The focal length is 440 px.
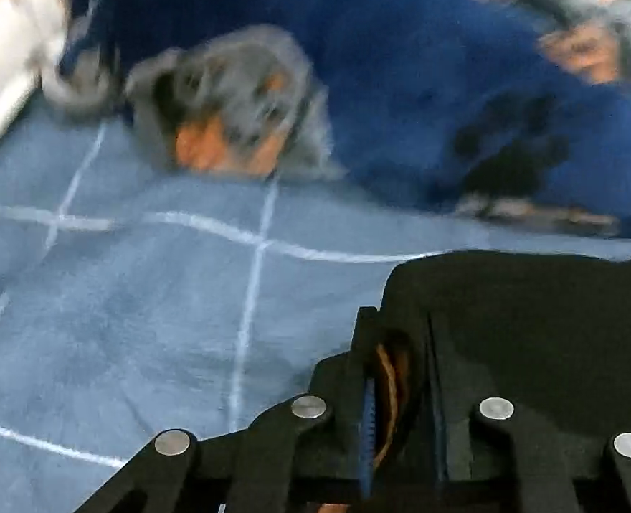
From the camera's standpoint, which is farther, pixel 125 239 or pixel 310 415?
pixel 125 239

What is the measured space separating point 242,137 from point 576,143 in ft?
0.67

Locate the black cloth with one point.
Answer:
(613, 339)

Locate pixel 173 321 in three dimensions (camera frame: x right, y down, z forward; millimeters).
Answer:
(-67, 31, 198)

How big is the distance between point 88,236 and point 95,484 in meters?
0.12

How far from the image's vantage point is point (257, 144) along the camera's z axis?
0.791 ft

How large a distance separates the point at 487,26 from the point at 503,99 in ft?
0.15

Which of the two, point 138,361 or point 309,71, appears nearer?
point 138,361

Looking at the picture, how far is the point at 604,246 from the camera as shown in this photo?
0.864 feet

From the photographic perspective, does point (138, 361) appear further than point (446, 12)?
No

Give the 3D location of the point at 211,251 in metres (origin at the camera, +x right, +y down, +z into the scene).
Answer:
(-0.054, -0.002, 0.223)

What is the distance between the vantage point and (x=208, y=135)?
0.786 ft

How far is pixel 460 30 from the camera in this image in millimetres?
216

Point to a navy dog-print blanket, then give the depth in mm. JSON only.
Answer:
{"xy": [434, 66], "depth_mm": 217}

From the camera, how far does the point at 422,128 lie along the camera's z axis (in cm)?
22.9

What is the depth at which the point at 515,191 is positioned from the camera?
0.25 metres

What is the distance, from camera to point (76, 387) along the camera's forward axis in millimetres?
169

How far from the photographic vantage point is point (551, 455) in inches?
2.41

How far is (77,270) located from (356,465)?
0.18m
